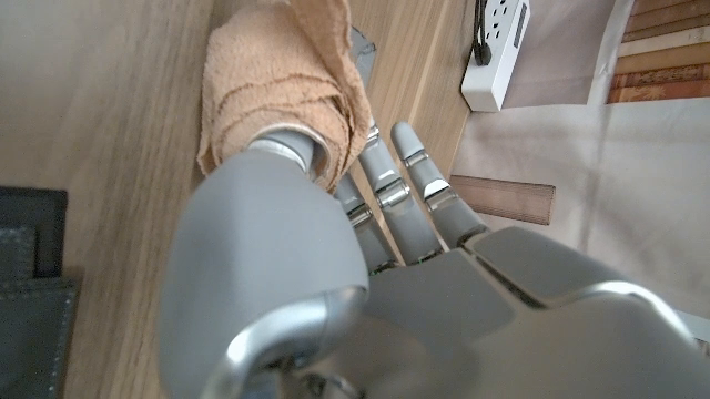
Compute the depth of the spot at pixel (149, 211) in camera coordinates.
A. 0.448 m B. 0.247 m C. 0.136 m D. 0.075 m
Answer: C
which of the spot at pixel (89, 317) and the spot at pixel (398, 98) does the camera see from farther away
A. the spot at pixel (89, 317) B. the spot at pixel (398, 98)
Answer: B
Work out how far the spot at pixel (548, 223) is from the camera's viewpoint.
A. 0.136 m B. 0.086 m C. 0.339 m D. 0.215 m
Answer: C
Estimate the distance from the camera to the spot at pixel (150, 125).
A. 0.051 m B. 0.127 m C. 0.081 m D. 0.032 m
Answer: B
Measure the straight-line distance from the spot at pixel (89, 317) to the spot at pixel (398, 98).
A. 0.289 m B. 0.463 m
Answer: A
Which one is closer up, the spot at pixel (574, 83) or the spot at pixel (70, 217)?
A. the spot at pixel (70, 217) B. the spot at pixel (574, 83)
Answer: A
